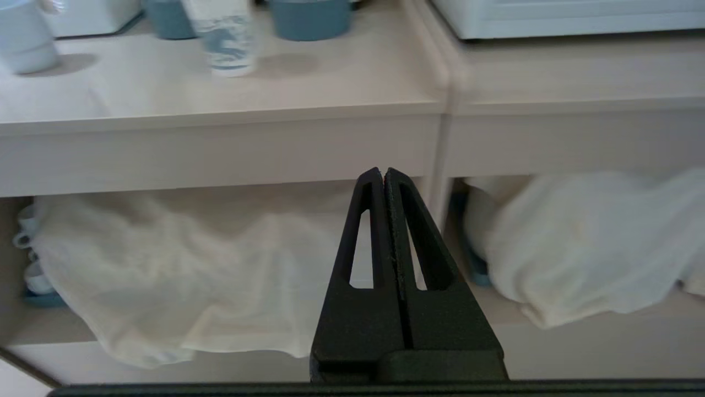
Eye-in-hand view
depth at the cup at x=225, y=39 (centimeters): 39.0
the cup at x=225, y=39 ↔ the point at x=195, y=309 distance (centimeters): 55.1
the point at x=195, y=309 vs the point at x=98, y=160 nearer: point at x=98, y=160
